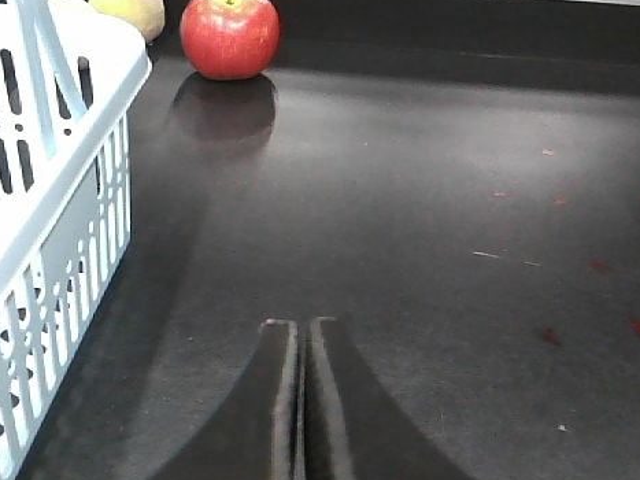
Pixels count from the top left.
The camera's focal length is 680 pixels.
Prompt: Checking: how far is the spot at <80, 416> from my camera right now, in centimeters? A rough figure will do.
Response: It's about 37 centimeters away.

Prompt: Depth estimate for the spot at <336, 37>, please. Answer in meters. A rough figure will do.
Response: Roughly 0.78 meters.

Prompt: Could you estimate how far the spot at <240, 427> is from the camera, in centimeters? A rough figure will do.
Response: I'd estimate 8 centimeters.

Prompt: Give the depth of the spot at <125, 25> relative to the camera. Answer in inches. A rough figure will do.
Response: That's 16 inches.

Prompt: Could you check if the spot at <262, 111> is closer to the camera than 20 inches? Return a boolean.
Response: False

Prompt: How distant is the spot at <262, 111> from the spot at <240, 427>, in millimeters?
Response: Looks like 582 millimeters.

